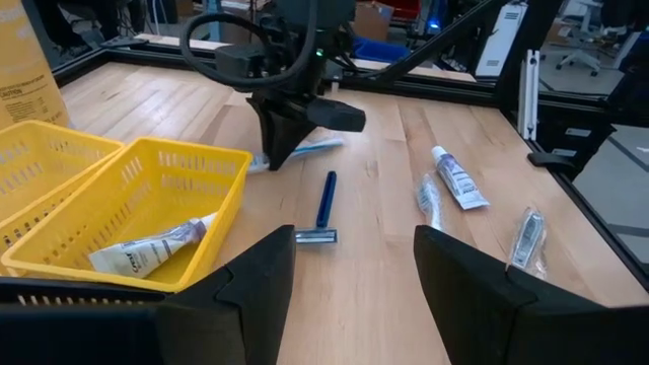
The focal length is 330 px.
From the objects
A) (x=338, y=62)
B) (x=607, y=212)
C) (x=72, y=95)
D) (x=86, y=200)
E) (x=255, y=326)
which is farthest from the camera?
(x=607, y=212)

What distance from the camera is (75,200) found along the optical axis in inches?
9.38

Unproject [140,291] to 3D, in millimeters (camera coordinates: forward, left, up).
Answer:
(188, 108, -61)

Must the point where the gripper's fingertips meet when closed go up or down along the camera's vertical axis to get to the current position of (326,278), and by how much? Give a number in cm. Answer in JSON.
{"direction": "down", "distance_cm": 5.9}

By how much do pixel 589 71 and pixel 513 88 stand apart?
14.607ft

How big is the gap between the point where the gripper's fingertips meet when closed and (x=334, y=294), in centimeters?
16.8

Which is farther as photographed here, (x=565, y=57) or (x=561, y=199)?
(x=565, y=57)

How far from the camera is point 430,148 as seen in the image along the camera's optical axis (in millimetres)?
463

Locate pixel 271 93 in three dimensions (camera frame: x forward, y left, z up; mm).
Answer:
(338, 58, 95)

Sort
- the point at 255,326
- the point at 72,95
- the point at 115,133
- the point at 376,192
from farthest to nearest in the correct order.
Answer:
the point at 72,95
the point at 115,133
the point at 376,192
the point at 255,326

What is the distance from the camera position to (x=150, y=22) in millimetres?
3004

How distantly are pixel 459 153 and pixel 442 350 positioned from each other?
11.70 inches

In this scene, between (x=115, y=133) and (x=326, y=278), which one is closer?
(x=326, y=278)

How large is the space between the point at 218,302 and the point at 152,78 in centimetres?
60.2

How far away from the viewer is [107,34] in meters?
2.511

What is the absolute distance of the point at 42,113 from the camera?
0.346 m

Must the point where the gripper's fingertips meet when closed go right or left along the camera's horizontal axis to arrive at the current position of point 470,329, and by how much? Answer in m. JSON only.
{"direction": "right", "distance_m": 0.022}

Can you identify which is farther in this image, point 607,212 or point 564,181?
point 607,212

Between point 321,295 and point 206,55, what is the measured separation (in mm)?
542

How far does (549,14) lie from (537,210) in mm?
332

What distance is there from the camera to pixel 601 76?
12.284 ft

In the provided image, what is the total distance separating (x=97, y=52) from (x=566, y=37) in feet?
16.448

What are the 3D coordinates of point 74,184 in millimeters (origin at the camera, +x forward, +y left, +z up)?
(253, 197, 1)

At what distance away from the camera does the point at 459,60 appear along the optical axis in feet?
9.590

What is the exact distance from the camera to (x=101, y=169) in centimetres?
26.4

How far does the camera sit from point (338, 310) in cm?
25.2

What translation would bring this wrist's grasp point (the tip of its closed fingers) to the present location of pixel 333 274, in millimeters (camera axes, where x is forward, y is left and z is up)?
(169, 5, -56)
